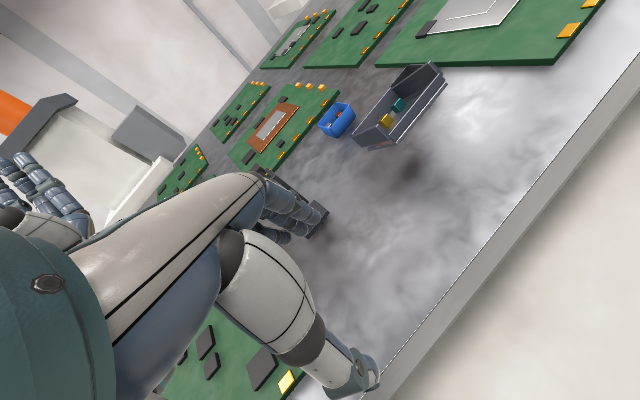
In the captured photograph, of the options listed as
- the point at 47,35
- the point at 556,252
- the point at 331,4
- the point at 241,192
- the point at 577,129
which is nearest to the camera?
the point at 241,192

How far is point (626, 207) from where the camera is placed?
91.7cm

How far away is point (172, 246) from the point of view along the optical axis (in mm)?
62

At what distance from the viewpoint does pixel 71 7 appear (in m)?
2.055

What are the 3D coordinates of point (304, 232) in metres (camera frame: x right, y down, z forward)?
(-0.013, 0.028, 0.209)

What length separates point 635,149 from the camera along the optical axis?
0.984 meters

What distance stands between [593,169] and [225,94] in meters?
3.212

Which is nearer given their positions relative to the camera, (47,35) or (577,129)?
(577,129)

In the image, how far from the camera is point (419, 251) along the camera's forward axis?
440 millimetres

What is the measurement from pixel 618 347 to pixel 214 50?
11.781 feet

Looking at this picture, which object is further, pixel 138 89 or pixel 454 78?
pixel 138 89

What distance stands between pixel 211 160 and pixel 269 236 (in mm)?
1374

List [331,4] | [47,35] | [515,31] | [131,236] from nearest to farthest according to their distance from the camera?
[131,236] < [515,31] < [331,4] < [47,35]

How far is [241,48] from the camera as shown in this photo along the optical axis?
281.2 cm

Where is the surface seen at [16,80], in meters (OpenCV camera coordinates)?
(-2.611, -1.028, 2.062)

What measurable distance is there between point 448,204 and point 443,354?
2.970ft

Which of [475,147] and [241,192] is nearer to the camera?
[241,192]

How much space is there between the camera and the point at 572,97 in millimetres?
418

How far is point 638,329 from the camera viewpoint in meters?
0.766

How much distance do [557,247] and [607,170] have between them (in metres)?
0.396

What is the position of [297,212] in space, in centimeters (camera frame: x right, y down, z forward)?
(-1.6, 0.9, 17.3)

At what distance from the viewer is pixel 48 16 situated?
2.013 meters

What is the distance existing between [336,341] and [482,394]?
1.194 meters
